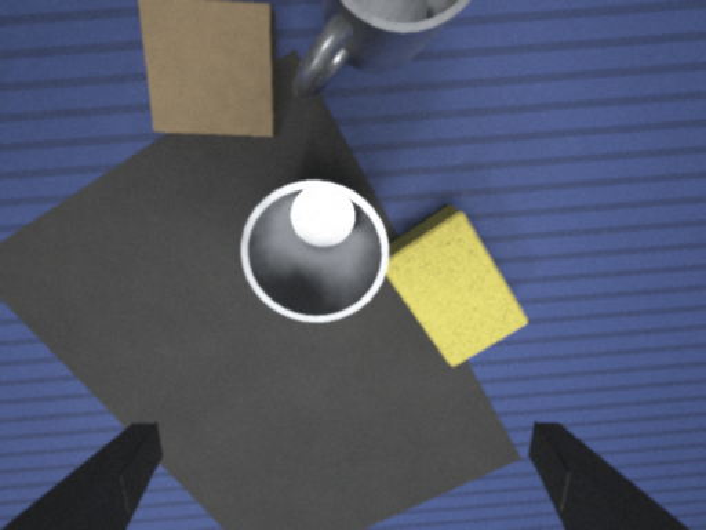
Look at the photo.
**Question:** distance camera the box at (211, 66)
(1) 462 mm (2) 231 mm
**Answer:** 2

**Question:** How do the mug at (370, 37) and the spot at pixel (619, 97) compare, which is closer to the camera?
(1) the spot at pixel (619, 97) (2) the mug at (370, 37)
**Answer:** 2

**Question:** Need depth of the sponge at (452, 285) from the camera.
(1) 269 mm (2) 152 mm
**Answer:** 1

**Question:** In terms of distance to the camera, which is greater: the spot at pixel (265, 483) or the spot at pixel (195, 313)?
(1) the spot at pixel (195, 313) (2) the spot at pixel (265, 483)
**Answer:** 2

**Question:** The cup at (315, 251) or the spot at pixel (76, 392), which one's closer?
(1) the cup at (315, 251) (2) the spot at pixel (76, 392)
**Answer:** 1

